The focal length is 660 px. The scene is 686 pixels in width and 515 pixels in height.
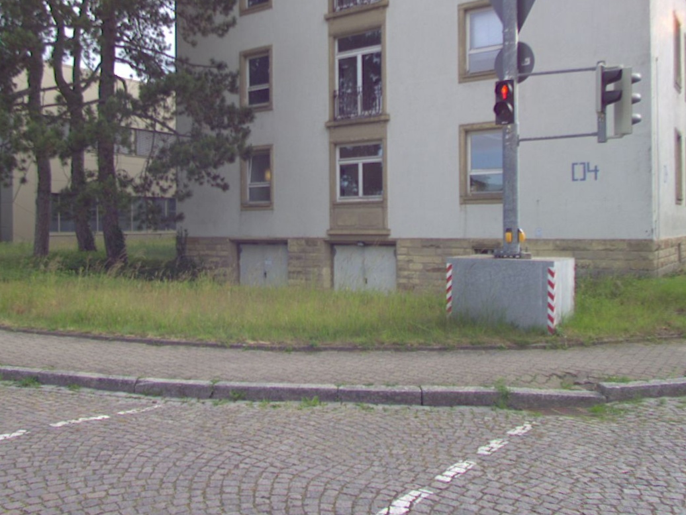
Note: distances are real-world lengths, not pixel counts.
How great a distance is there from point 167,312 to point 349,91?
15.7m

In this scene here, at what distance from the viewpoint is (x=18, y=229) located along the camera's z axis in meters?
32.2

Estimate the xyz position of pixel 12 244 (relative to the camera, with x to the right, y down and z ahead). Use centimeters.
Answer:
(-1571, -57, 3005)

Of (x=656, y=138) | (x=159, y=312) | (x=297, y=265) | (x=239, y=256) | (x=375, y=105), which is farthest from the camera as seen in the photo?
(x=239, y=256)

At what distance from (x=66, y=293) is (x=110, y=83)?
8800 millimetres

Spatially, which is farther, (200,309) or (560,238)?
(560,238)

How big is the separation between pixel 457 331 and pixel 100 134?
11.6 m

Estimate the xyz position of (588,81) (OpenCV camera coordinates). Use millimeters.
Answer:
(6323, -4441, 17552)

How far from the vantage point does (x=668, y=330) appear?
9.08m

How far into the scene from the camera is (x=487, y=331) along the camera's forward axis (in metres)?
8.70

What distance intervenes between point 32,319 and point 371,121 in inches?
528

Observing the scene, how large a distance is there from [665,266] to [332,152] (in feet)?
33.0

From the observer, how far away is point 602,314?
9817 millimetres

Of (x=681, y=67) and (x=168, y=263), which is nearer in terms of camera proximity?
(x=681, y=67)

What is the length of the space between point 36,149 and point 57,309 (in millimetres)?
7886

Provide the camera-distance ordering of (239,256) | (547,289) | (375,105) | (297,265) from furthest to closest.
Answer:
(239,256)
(297,265)
(375,105)
(547,289)

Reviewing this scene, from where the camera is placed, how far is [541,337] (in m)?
8.51

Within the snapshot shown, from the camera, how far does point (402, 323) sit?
8952 millimetres

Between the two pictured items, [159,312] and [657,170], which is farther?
[657,170]

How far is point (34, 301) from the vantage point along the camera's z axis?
10.1 meters

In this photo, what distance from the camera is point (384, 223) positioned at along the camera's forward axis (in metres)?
20.8

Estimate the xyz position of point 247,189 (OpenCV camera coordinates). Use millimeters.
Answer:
(-3526, -2434, 23873)

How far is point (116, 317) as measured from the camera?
9378 millimetres
